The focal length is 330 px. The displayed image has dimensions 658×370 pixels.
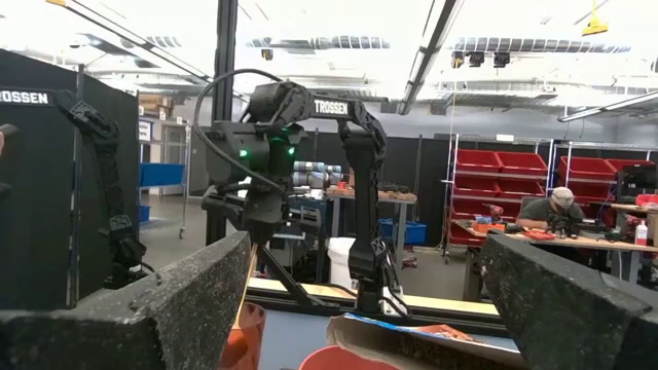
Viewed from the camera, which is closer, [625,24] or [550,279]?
[550,279]

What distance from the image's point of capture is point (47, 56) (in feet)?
12.634

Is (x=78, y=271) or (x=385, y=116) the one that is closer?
(x=78, y=271)

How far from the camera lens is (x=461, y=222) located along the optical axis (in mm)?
3156

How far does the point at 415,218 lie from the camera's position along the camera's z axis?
4.179m

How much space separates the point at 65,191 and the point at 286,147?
2.617 m

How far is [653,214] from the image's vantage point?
265.7 cm

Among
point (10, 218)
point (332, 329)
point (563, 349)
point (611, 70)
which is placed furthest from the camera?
point (611, 70)

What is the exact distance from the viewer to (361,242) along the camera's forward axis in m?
0.696

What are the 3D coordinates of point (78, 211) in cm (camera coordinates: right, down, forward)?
(-185.8, 18.2, 241.8)

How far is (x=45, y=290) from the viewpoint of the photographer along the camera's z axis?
7.396 ft

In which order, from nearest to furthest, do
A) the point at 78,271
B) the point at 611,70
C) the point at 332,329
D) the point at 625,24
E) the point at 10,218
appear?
the point at 332,329, the point at 10,218, the point at 78,271, the point at 625,24, the point at 611,70

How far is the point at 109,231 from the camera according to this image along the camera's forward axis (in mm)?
762

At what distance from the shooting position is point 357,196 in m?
0.689

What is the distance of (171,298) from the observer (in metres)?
0.064

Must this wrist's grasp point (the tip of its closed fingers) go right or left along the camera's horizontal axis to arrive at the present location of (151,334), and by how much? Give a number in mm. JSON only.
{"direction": "left", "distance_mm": 42}

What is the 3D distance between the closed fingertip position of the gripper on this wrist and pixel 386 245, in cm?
63.7

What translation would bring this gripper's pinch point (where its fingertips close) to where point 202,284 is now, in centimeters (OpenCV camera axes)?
(-3.9, 0.4, -3.5)

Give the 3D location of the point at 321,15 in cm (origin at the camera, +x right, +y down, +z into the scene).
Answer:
(-9.7, -188.8, 364.1)

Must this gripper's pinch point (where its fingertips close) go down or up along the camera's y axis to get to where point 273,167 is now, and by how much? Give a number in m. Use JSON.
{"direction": "up", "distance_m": 0.046}

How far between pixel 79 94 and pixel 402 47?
3.266 m

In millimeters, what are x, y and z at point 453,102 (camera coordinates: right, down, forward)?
(1758, -1197, 4681)

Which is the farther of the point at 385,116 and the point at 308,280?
the point at 385,116

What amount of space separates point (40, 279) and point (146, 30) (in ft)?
9.580

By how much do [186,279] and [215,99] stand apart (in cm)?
73.8

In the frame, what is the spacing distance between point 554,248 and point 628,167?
61.63 inches

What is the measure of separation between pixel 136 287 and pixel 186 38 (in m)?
4.612
